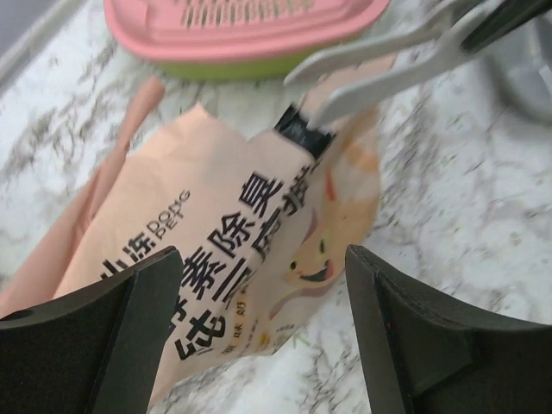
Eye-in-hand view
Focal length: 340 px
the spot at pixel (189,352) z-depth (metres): 0.162
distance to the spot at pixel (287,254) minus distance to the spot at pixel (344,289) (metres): -0.116
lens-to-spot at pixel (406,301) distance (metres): 0.085
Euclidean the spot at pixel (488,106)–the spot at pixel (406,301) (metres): 0.366
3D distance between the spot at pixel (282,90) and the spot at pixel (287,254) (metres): 0.234
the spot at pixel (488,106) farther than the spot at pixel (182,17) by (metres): 0.061
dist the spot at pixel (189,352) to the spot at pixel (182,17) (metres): 0.284
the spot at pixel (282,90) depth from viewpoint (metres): 0.384
